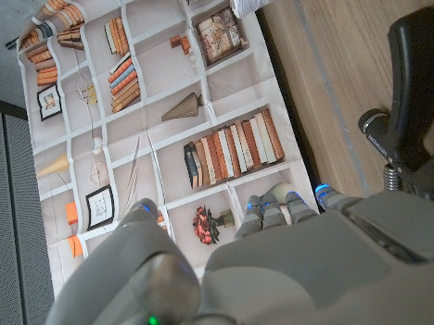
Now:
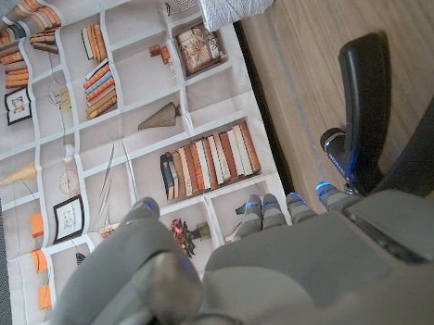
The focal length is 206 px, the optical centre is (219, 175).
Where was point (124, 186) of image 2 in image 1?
[150, 176]
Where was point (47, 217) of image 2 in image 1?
[81, 205]
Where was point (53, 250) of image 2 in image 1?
[87, 236]
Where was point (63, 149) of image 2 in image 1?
[92, 142]
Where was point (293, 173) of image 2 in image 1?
[318, 159]
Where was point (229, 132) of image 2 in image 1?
[252, 120]
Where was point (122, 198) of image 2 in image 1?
[149, 187]
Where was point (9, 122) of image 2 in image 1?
[43, 118]
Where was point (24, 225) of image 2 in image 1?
[60, 213]
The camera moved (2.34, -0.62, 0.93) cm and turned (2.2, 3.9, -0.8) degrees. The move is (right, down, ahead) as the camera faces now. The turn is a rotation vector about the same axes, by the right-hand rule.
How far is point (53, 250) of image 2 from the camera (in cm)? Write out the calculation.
Match in image 1: (87, 236)
Lens distortion: small, but non-square pixels can throw off triangulation
Depth ≈ 58.4 cm
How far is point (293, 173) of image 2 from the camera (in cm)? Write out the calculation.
Match in image 1: (318, 159)
Lens distortion: small
Corrected for the turn = (318, 159) rotated by (-2.2, -3.9, 0.8) degrees = (301, 169)
Parallax in x = 301 - 293 = 8 px, too small to triangulate
Depth ≈ 45.2 cm
